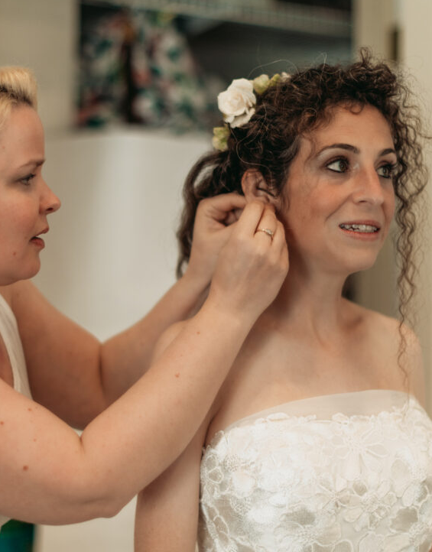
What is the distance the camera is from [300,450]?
4.18ft

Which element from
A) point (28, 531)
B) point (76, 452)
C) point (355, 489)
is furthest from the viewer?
point (28, 531)

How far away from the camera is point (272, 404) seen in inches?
53.0

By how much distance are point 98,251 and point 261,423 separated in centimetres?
151

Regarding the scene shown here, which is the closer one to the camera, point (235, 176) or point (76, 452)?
point (76, 452)

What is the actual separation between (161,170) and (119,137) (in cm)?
18

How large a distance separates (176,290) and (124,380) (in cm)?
23

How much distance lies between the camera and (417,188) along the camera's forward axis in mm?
1572

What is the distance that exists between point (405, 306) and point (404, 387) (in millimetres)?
235

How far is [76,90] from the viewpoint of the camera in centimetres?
320

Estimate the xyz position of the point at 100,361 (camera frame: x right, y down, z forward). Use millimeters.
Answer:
(-235, 174, 1628)

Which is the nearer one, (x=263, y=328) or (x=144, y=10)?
(x=263, y=328)

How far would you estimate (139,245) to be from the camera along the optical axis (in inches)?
106

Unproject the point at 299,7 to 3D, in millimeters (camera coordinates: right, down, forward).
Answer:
(363, -1172, 3578)

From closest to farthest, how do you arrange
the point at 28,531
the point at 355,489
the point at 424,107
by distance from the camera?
the point at 355,489, the point at 424,107, the point at 28,531

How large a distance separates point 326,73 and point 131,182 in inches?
53.0

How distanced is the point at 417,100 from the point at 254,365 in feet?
4.58

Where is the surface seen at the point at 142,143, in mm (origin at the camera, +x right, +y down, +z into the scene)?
(-245, -441, 2695)

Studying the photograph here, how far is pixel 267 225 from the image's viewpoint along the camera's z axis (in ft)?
4.15

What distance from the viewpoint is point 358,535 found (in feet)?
4.24

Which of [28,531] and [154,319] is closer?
[154,319]

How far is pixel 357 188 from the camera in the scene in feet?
4.43

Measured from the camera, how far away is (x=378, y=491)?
4.25 feet
